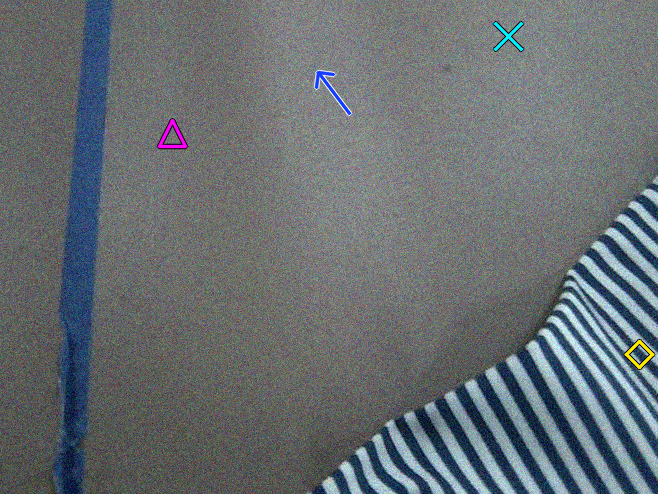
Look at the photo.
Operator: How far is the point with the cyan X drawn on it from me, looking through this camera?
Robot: Relative to the camera, the point with the cyan X drawn on it sits at a depth of 8.3 in.
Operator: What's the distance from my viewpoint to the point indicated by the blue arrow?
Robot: Measured from the camera, the point indicated by the blue arrow is 8.0 in away.
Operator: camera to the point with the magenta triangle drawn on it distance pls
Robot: The point with the magenta triangle drawn on it lies at roughly 7.6 in from the camera.
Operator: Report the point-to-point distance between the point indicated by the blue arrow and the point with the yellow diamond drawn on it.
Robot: The straight-line distance between the point indicated by the blue arrow and the point with the yellow diamond drawn on it is 5.3 in.
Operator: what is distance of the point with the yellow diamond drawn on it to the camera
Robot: The point with the yellow diamond drawn on it sits 7.0 in from the camera.
